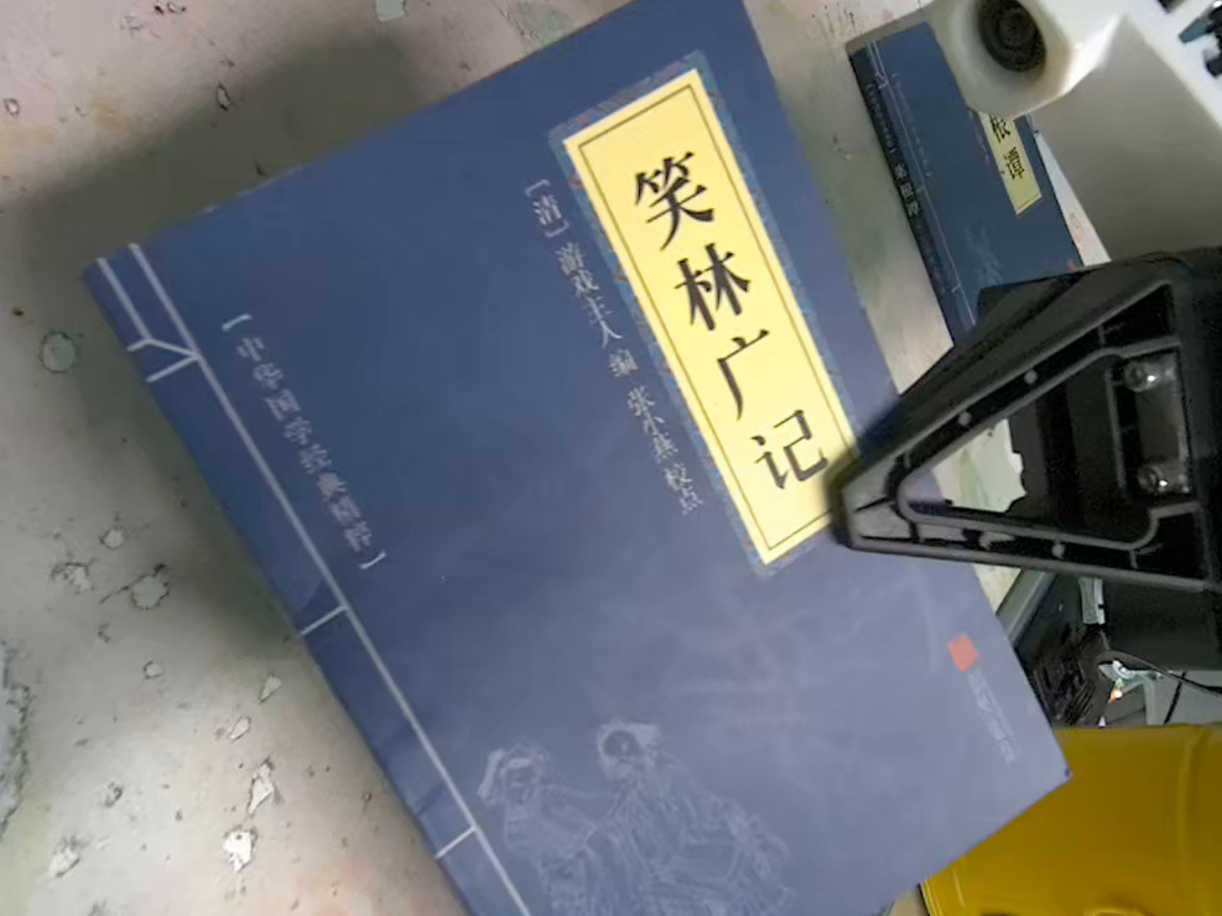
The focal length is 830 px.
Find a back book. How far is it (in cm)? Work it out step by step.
Pixel: (511, 368)
Opposite edges: (337, 694), (852, 441)
Apparent size = √((852 - 337)² + (694 - 441)²) = 574 px
Actual size ≈ 11.1 cm
Depth = focal length · actual size / apparent size = 830 · 11.1 / 574 = 16.1 cm
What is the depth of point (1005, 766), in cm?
19.0
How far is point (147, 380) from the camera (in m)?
0.136
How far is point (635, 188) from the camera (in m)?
0.160
